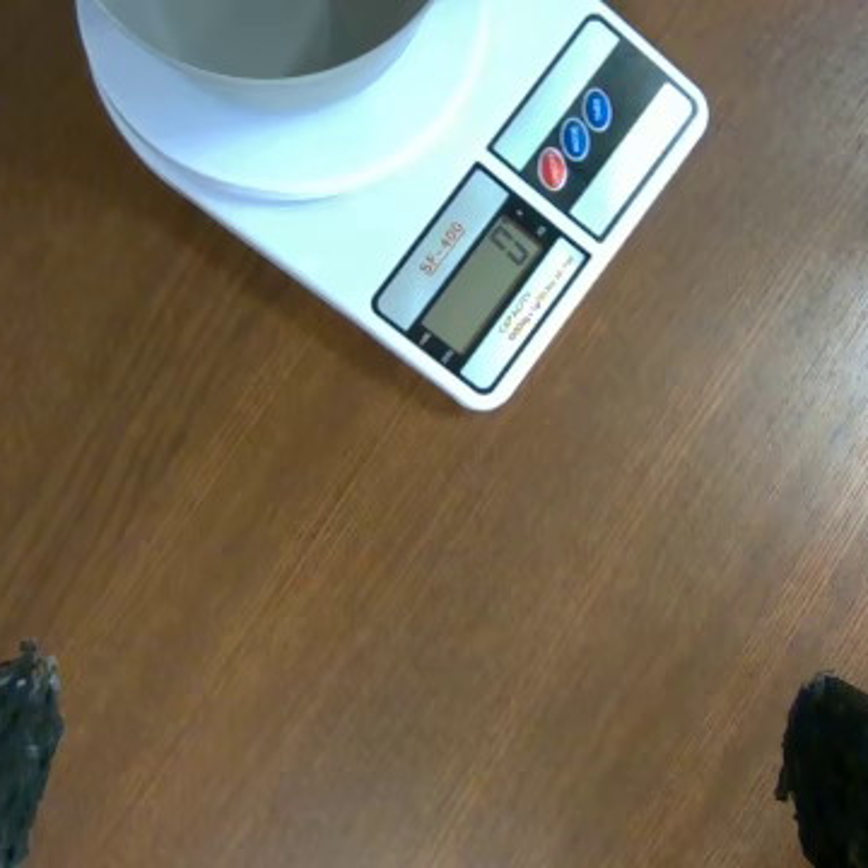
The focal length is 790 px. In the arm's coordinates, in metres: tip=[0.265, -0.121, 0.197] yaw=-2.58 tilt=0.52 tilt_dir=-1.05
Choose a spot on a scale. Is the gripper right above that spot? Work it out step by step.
Scale: pixel (442, 196)
Where the gripper would land: (419, 556)
Offset right in the picture: about 0.008 m
Offset up in the picture: about 0.132 m
Picture right, in the arm's axes = (cos(yaw), sin(yaw)) = (cos(-2.58), sin(-2.58)) = (-0.846, -0.533)
Picture up, in the arm's axes = (-sin(yaw), cos(yaw)) = (0.533, -0.846)
Move = offset right * picture right + offset up * picture up = 0.008 * (-0.846, -0.533) + 0.132 * (0.533, -0.846) = (0.064, -0.116) m
Target = tip + move = (0.265, -0.121) + (0.064, -0.116) = (0.329, -0.237) m
Distance to move = sqrt(0.064^2 + (-0.116)^2) = 0.132 m
Lined up (within 0.02 m)? 0.132 >= 0.02, so no
